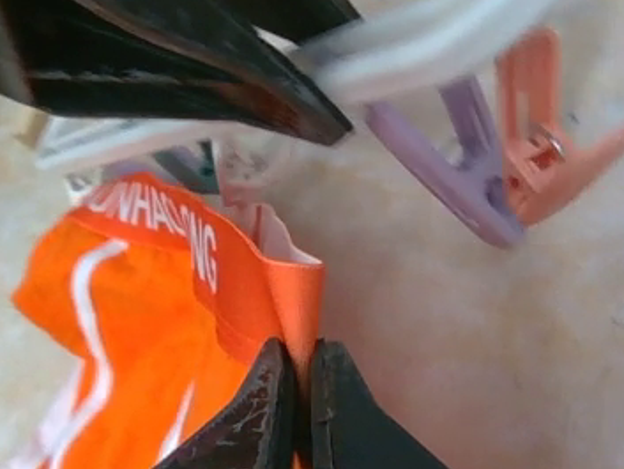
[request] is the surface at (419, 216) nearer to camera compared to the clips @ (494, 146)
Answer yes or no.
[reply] No.
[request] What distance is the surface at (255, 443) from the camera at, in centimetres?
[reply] 9.1 cm.
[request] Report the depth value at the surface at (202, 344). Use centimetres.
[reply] 32.8 cm.
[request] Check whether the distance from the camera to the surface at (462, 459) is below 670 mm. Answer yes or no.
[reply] Yes.
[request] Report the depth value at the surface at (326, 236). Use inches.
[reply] 13.9 in.
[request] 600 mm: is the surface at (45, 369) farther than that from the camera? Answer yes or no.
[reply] No.
